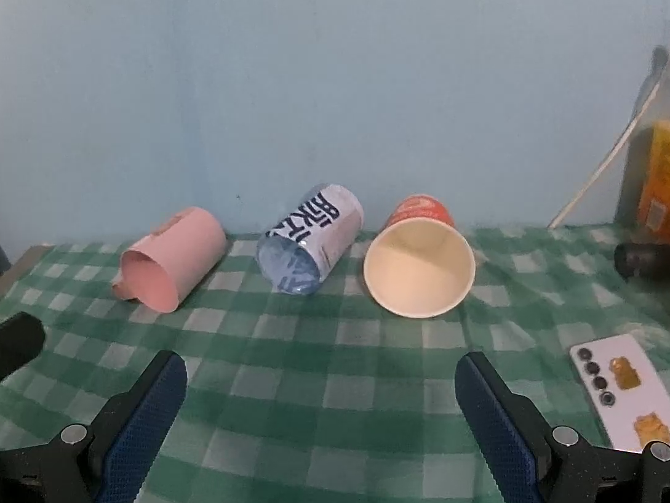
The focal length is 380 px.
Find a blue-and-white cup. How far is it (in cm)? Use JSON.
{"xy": [310, 239], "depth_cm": 31.4}
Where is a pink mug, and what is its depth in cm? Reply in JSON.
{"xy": [171, 261], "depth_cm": 32.0}
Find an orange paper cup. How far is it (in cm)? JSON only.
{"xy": [421, 258], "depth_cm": 33.7}
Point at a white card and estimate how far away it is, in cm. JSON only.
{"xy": [633, 399], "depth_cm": 19.0}
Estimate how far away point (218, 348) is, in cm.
30.2
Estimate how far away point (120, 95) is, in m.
0.37
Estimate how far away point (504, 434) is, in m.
0.07
